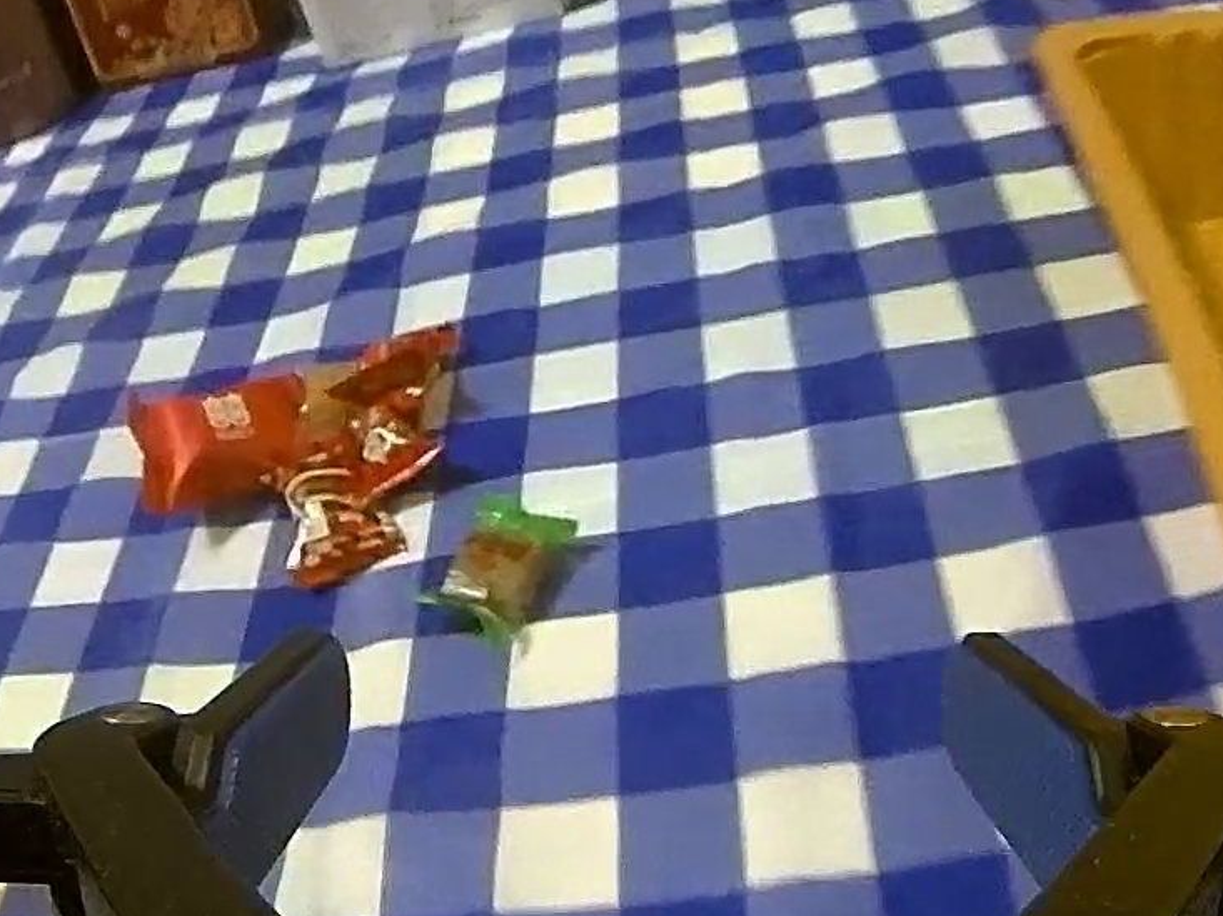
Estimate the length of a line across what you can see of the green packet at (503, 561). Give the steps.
Physical size ≈ 3.3 cm
Opposite edges: (470, 620), (532, 513)
Apparent size = sqrt((532 - 470)^2 + (620 - 513)^2) = 124 px
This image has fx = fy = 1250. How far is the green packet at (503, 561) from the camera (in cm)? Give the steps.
Distance = focal length * physical size / apparent size = 1250 * 3.3 / 124 = 33.3 cm
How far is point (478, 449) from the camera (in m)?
0.37
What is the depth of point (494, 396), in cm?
38.9
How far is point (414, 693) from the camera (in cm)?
30.2
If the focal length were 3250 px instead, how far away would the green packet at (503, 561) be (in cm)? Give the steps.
Distance = focal length * physical size / apparent size = 3250 * 3.3 / 124 = 86.5 cm
